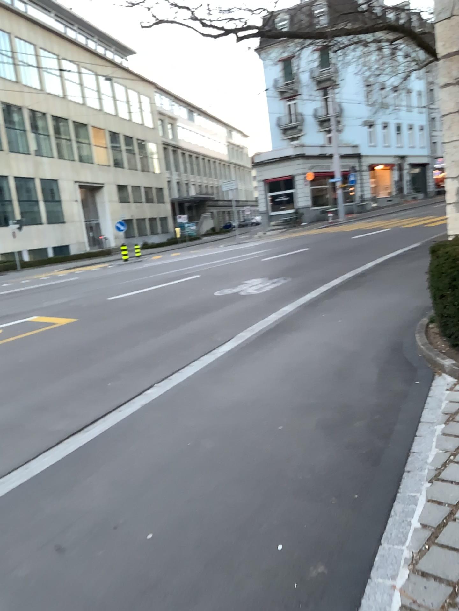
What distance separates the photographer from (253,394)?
4316 millimetres

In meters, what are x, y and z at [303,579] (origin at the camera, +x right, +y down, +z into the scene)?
(0.30, 1.13, 2.06)

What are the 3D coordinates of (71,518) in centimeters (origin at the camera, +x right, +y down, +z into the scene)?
(-87, 122, 285)

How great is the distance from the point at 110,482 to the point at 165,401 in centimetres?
141

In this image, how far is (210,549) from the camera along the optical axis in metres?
2.36

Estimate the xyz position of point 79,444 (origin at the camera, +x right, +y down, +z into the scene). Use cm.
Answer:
(-116, 113, 398)

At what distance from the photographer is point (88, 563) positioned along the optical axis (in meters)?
2.40

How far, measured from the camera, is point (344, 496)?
2.59m

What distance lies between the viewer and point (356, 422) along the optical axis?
3414 millimetres

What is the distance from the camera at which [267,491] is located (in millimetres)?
2758

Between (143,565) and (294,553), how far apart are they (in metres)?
0.69

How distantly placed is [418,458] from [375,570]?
93cm

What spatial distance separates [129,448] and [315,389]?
60.8 inches

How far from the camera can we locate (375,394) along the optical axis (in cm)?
385

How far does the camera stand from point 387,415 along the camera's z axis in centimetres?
343

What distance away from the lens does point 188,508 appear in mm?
2738
